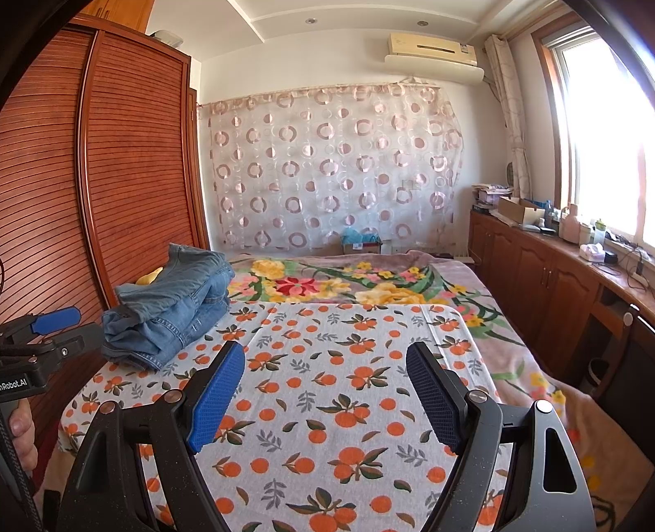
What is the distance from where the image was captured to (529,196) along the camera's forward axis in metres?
1.575

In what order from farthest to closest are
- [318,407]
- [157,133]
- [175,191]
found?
[175,191], [157,133], [318,407]

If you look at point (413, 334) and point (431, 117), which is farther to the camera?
point (431, 117)

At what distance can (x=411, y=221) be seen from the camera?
7.191 ft

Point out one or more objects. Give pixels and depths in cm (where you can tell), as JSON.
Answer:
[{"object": "floral blanket", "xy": [369, 282], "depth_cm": 126.1}, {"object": "air conditioner", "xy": [434, 52]}, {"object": "wooden wardrobe", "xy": [134, 183], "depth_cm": 81.9}]

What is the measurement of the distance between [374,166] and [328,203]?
526 mm

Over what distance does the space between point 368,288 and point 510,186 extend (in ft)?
5.535

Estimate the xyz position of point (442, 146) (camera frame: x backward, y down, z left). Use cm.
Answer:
(-190.8, -106.9, -101.5)

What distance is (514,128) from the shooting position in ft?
4.763

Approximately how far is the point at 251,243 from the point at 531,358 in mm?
2367

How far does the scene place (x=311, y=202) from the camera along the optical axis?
7.313 feet

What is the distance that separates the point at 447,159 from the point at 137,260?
7.725ft

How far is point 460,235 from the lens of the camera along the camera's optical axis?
7.144 feet

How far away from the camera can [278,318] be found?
0.573m

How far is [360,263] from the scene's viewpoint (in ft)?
4.893

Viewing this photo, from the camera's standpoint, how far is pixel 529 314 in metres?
1.199

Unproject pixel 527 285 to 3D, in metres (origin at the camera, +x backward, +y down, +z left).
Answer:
(-1.240, 0.105, -1.268)

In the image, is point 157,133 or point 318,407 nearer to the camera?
point 318,407
